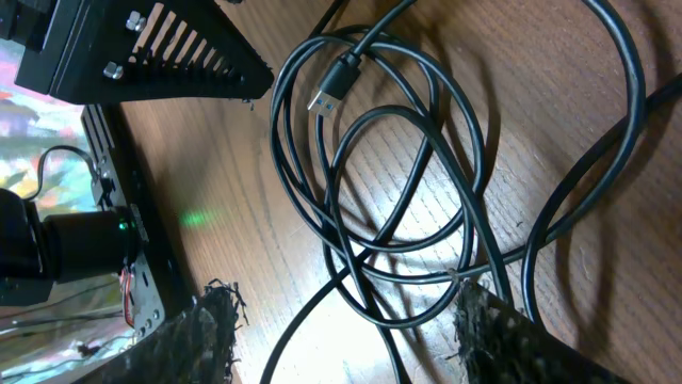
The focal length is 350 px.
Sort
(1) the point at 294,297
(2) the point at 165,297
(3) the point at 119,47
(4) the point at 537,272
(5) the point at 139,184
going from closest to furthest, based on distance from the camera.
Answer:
(3) the point at 119,47 → (4) the point at 537,272 → (1) the point at 294,297 → (2) the point at 165,297 → (5) the point at 139,184

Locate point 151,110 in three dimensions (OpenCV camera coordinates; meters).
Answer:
(-0.196, -0.084, 0.362)

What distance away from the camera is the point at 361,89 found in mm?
200

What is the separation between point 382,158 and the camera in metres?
0.193

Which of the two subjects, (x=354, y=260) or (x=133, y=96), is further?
(x=354, y=260)

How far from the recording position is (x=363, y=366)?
20.5cm

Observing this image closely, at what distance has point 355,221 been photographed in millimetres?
206

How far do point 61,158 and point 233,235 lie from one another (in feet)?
3.100

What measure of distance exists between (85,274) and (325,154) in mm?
256

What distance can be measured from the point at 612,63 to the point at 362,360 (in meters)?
0.190

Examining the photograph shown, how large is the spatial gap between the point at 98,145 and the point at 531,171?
0.449 m

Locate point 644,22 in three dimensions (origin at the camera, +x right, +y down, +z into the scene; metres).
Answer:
(0.111, -0.061, 0.125)

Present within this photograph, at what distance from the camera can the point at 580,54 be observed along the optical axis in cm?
13.6

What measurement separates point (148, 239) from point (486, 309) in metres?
0.337

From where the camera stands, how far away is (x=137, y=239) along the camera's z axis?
330mm

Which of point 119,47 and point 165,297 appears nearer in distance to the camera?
point 119,47

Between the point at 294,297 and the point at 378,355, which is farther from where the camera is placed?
the point at 294,297

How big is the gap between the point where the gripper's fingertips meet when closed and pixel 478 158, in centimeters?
10.1

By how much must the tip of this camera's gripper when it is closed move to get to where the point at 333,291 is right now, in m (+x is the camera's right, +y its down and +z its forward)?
(-0.003, 0.029, 0.123)

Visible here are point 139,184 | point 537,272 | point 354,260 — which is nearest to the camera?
point 537,272

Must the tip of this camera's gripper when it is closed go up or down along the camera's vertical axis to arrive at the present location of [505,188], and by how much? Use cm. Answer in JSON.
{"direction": "up", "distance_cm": 3.6}

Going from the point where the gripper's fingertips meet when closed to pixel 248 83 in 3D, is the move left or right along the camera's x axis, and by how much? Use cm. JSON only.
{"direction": "left", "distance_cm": 4.0}

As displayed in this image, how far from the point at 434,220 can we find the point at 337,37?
11.2 cm

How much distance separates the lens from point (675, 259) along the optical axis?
0.399 feet

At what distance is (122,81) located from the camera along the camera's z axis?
12.8 centimetres

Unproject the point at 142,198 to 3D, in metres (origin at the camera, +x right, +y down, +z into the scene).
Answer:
(-0.204, 0.009, 0.358)

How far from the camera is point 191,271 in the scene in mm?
324
